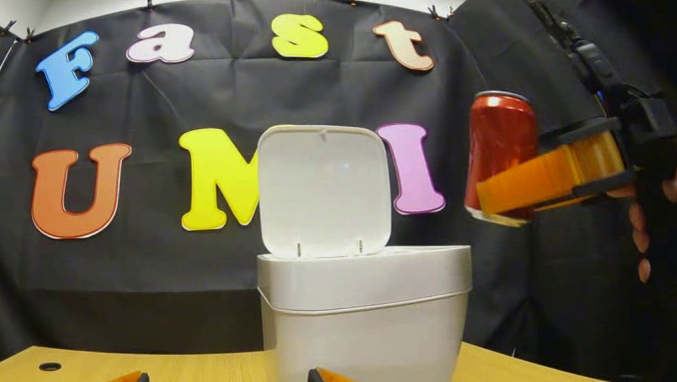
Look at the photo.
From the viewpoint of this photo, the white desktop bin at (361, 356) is 21 centimeters away.
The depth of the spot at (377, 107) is 94 centimeters.
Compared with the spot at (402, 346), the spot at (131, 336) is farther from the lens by 32 centimeters.
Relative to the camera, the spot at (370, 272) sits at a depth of 22 centimeters.
